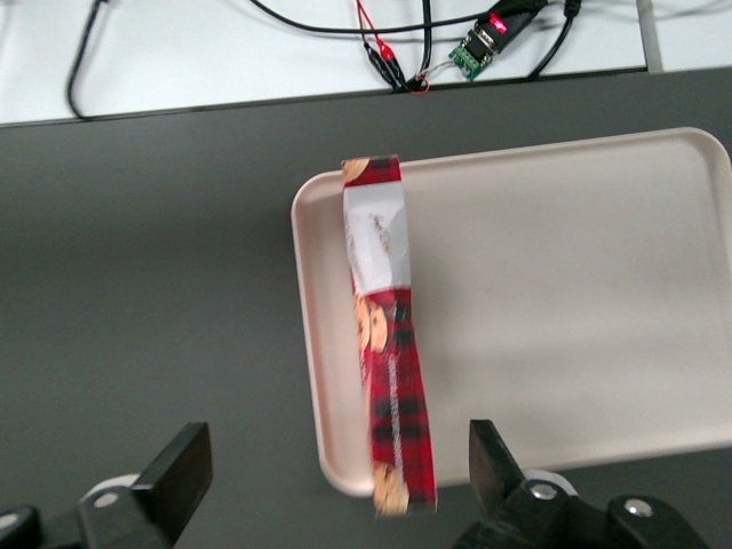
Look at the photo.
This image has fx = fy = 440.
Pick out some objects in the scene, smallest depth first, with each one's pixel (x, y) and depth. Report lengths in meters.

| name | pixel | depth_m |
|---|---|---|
| red plaid snack packet | [373, 196] | 0.269 |
| beige plastic tray | [573, 299] | 0.361 |
| green circuit board | [470, 68] | 0.402 |

